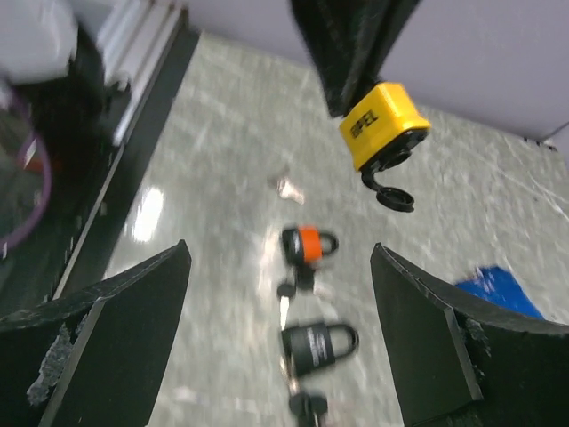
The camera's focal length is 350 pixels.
<question>Tell me the distance between the spot at (483, 123) and the spot at (188, 213). Answer in cm. A rough figure will do. Digits only.</question>
<answer>59</answer>
<question>Tell me the distance between the spot at (94, 298) and the spot at (297, 118). Answer in cm. A rough figure will do. Digits only.</question>
<answer>48</answer>
<question>Tell me the distance between the spot at (27, 77) and the spot at (219, 144). Answer in cm. A rough figure will do. Digits only.</question>
<answer>23</answer>
<question>What's the range from the camera to the spot at (483, 123) (cm)? A rough figure will do. Digits only.</question>
<answer>69</answer>
<question>From the camera, how far is the spot at (297, 118) (cm)? A rough figure will do. Digits only.</question>
<answer>54</answer>
<question>what is distance of the spot at (27, 77) to the camera
Answer in cm. A rough figure will do. Digits only.</question>
<answer>29</answer>
<question>Taking the spot at (219, 144) as the reference, how far behind it is the spot at (426, 69) in depth (cm)? A rough figure will do. Digits only.</question>
<answer>12</answer>
<question>Give me the range from the camera to the spot at (188, 213). Answer in cm. A rough figure will do. Digits only.</question>
<answer>43</answer>
